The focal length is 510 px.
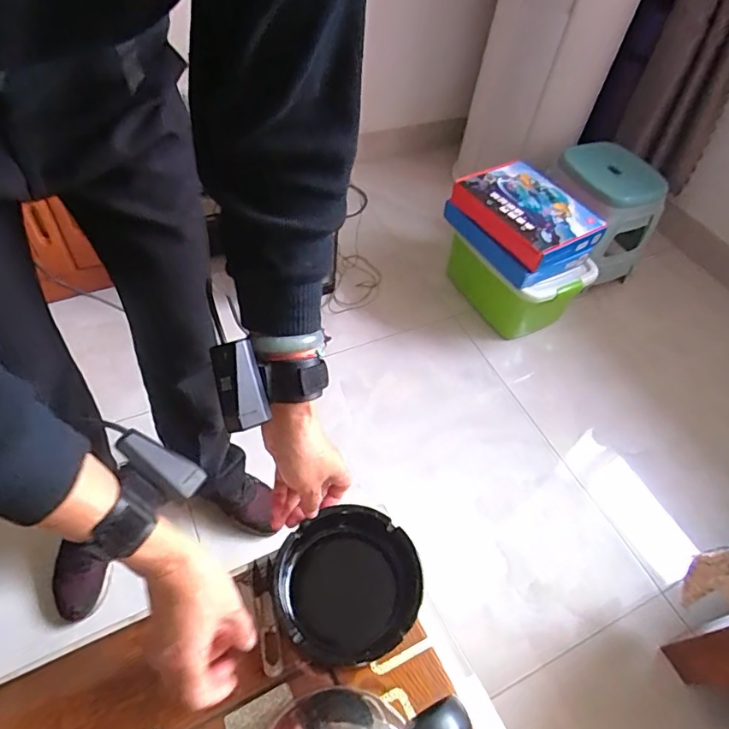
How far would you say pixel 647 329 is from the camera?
4.767ft

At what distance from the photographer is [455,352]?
1381 millimetres

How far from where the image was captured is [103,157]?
0.525 m

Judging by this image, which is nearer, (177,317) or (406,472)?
(177,317)

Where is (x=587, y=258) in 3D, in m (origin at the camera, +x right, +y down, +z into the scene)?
(0.558, -0.264, 1.280)

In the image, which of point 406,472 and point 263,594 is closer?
point 263,594

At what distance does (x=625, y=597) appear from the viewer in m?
0.991

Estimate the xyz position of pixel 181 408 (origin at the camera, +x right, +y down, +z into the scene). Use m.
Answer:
(-0.277, 0.067, 0.777)

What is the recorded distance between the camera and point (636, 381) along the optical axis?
56.40 inches

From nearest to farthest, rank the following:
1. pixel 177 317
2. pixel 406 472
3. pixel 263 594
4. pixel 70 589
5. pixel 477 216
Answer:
pixel 263 594 < pixel 177 317 < pixel 70 589 < pixel 406 472 < pixel 477 216

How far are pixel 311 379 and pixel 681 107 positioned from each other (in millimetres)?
1594

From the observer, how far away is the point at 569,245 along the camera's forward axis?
1.197m

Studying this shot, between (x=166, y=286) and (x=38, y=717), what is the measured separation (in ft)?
1.501

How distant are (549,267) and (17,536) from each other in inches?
48.97

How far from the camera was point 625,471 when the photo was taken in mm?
2218

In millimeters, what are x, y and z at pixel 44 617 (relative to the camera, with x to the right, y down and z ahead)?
(-557, 439, 889)

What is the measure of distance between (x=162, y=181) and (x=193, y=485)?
0.353 m

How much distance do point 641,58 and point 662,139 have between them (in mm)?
231

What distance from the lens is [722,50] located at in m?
1.341

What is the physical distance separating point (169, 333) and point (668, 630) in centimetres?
101.5

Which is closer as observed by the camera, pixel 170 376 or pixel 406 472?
pixel 170 376

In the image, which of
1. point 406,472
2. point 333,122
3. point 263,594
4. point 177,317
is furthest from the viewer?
point 406,472

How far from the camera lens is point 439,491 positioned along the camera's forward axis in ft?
3.593
